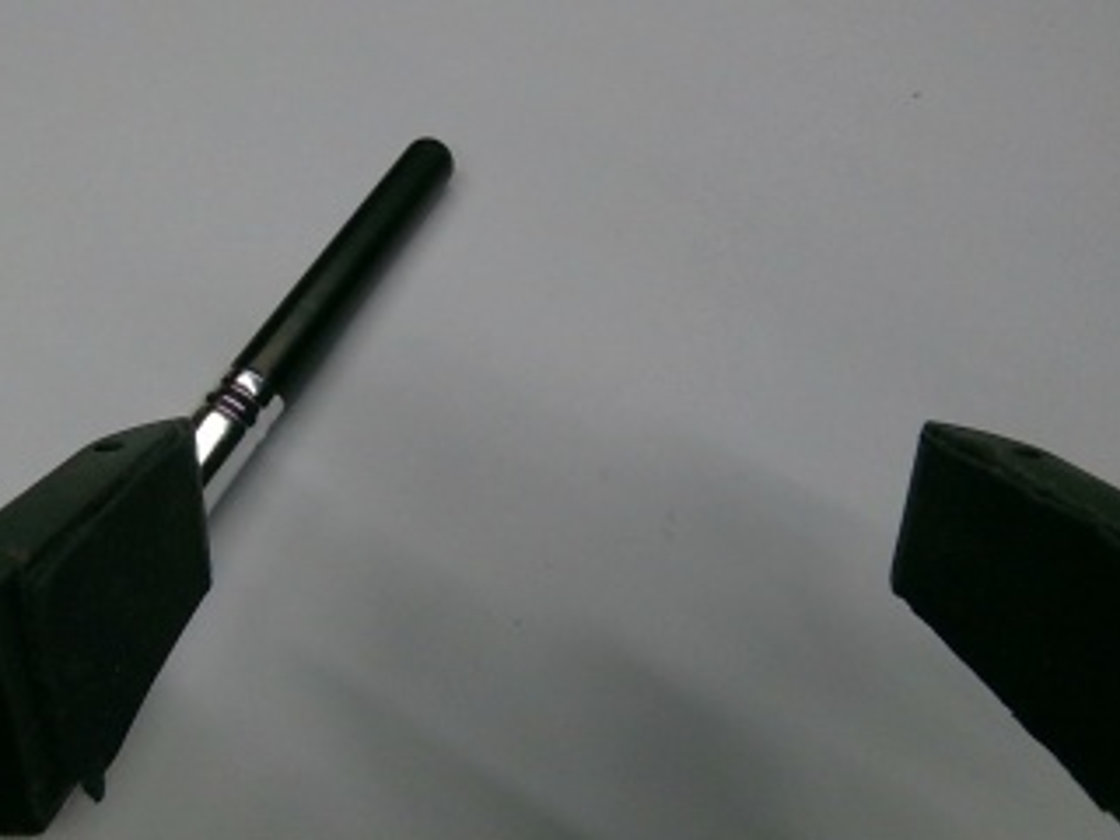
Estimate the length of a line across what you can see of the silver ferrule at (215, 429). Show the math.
Physical span: about 1.2 cm
Edges: (194, 414), (251, 455)
Span in pixels = sqrt((251 - 194)^2 + (455 - 414)^2) = 70 px
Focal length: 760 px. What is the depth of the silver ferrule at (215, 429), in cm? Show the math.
Distance from the camera = focal length * physical span / span in pixels = 760 * 1.2 / 70 = 13.0 cm
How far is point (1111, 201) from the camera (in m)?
0.19
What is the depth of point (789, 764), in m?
0.12
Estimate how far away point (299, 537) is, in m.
0.13
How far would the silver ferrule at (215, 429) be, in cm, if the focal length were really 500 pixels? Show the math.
Distance from the camera = focal length * physical span / span in pixels = 500 * 1.2 / 70 = 8.6 cm
